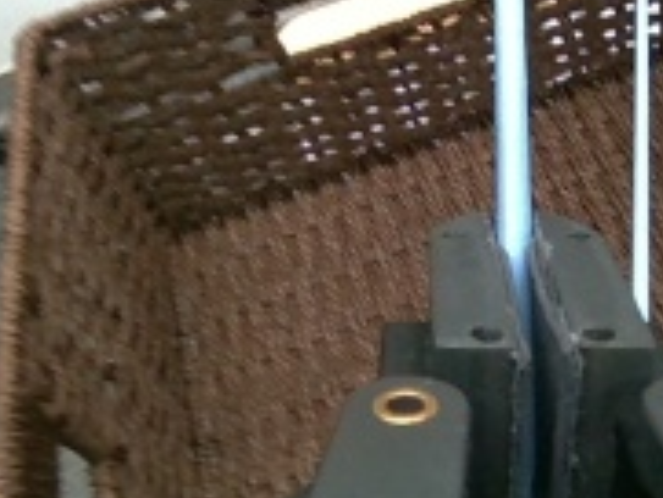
Q: I need to know which of pixel (375,320) and pixel (496,430) is farther from the camera.
A: Pixel (375,320) is further.
Q: Depth of pixel (441,177) from the viewer, in millimeters?
A: About 351 mm from the camera.
Q: Find the distance between pixel (265,64) and the camera. Give it in millimeters.
A: Close to 321 mm.
Q: Estimate the camera's range to pixel (199,466). Give it in millimeters.
A: It's about 299 mm away.
Q: Work out how far pixel (254,313) is from the camera's viewpoint. Give it in millimeters.
A: Roughly 335 mm.
Q: Estimate the distance from the camera to pixel (93,93). Give it in millimeters.
A: 311 mm, roughly.
Q: Straight-line distance, pixel (254,313) to pixel (496,430), in millimeters?
A: approx 260 mm
